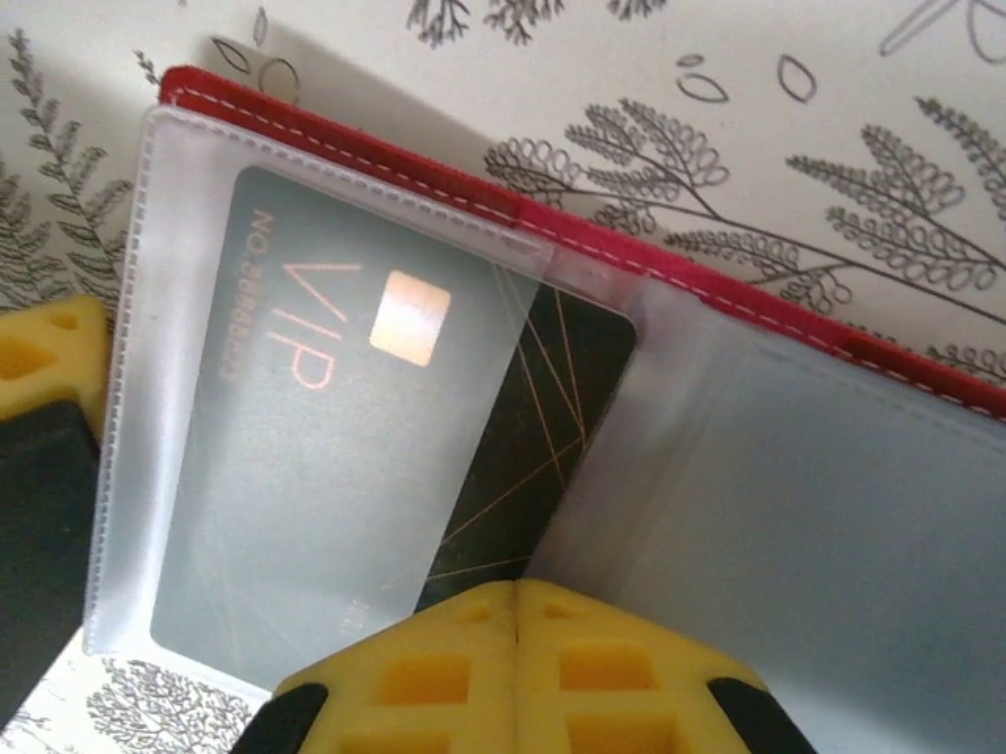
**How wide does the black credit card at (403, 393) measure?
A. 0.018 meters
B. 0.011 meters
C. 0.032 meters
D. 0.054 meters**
D

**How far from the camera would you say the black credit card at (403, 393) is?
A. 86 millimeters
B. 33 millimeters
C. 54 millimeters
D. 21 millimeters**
A

